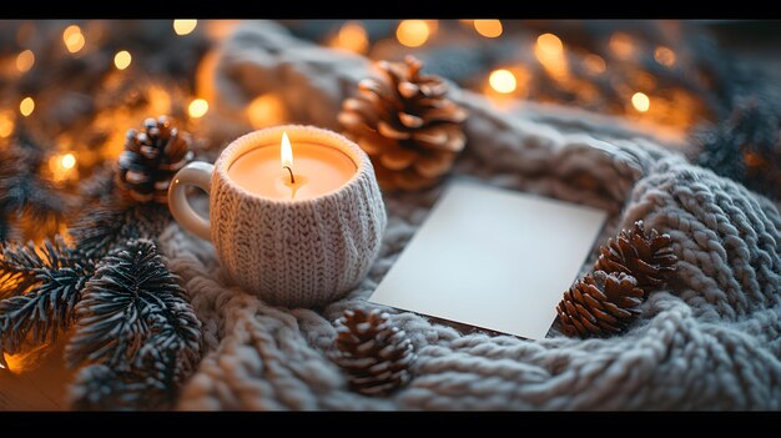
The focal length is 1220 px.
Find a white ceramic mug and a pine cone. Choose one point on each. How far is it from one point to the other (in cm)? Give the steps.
White ceramic mug: at (286, 227), depth: about 65.3 cm
Pine cone: at (406, 125), depth: about 78.2 cm
Offset across the image: about 9.3 cm
Depth offset = 78.2 - 65.3 = 12.9 cm
Distance = sqrt(offset across the image^2 + depth offset^2) = sqrt(9.3^2 + 12.9^2) = 15.9 cm
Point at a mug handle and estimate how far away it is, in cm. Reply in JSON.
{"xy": [180, 197], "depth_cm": 70.8}
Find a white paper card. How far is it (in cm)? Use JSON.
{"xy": [493, 260], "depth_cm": 74.6}
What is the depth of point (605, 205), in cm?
78.0
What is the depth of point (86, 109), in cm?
86.0
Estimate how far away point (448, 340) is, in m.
0.681
